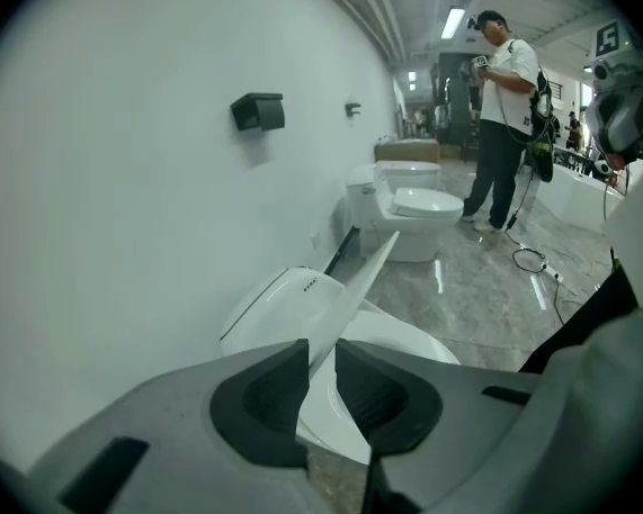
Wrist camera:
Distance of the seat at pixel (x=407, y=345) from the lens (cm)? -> It's roughly 39.8 centimeters from the lens.
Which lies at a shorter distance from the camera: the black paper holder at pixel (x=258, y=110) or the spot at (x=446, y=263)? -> The black paper holder at pixel (x=258, y=110) is the nearer one.
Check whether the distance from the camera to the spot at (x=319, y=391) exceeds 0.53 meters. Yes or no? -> no
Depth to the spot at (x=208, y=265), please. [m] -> Approximately 0.484 meters.
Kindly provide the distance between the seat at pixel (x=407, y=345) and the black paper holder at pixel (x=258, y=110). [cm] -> Close to 82.9 centimeters.
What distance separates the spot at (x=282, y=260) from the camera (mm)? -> 793 millimeters.
